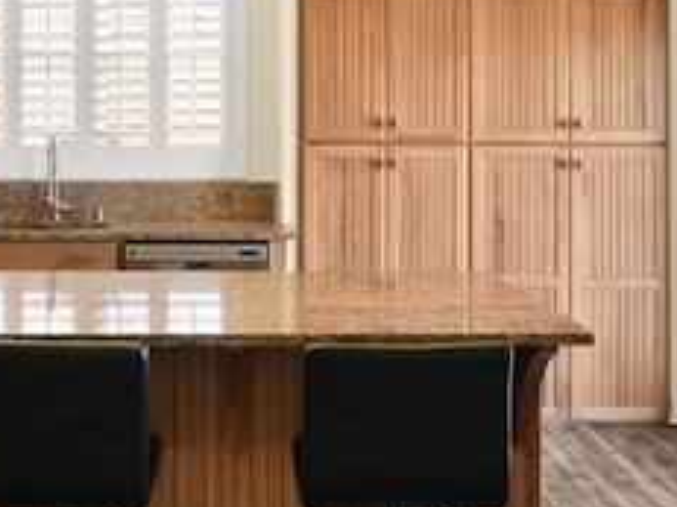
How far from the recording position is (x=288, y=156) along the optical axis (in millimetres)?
4452

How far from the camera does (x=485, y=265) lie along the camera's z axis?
179 inches

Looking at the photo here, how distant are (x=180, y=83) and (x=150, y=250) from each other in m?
0.97

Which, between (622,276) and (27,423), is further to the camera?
(622,276)

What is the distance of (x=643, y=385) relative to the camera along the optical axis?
4719 mm

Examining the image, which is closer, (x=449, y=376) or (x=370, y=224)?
(x=449, y=376)

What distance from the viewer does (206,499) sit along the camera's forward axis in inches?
99.1

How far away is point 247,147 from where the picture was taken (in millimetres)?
4703

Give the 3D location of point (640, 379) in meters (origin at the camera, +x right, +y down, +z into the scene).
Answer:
(1.35, 0.55, 4.71)

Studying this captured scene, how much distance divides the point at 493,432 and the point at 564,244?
2631 mm

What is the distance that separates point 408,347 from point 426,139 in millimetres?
2559

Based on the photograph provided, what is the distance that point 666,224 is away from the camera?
15.2ft

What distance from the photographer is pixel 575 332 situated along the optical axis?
2169mm

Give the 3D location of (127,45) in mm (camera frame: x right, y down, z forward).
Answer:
(-1034, -1015, 4601)

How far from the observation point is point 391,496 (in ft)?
6.75

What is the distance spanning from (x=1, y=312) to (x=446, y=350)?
104 centimetres

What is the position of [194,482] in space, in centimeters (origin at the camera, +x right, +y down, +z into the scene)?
(-37, 56, 251)

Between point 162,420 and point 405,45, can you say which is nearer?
point 162,420

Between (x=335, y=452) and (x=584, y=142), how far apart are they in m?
2.89

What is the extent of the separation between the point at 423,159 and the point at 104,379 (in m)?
2.74

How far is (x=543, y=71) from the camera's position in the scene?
4.49 meters

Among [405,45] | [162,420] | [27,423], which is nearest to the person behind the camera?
[27,423]

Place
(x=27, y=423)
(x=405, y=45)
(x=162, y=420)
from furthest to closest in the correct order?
(x=405, y=45) → (x=162, y=420) → (x=27, y=423)
